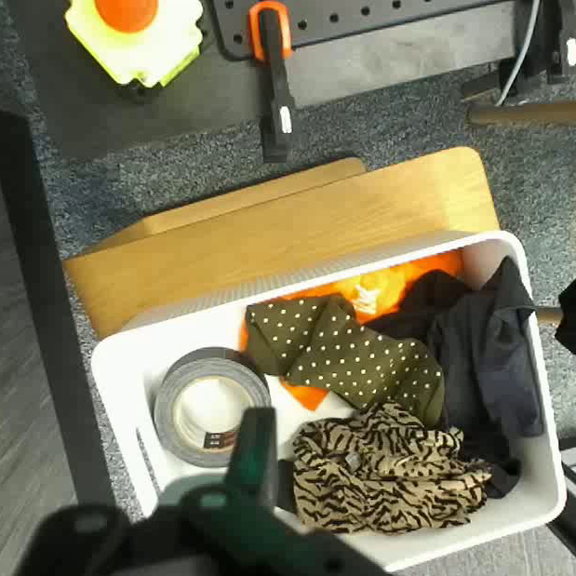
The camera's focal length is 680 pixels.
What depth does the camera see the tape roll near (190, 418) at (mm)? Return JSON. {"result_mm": 735}
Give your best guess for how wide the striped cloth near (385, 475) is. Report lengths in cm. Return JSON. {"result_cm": 13.4}
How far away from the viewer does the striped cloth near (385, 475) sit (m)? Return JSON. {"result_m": 0.693}
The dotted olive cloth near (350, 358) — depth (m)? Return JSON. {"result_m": 0.684}
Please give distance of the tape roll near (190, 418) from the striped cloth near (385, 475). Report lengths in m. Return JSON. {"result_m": 0.218}
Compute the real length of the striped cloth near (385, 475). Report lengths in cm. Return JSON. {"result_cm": 19.8}
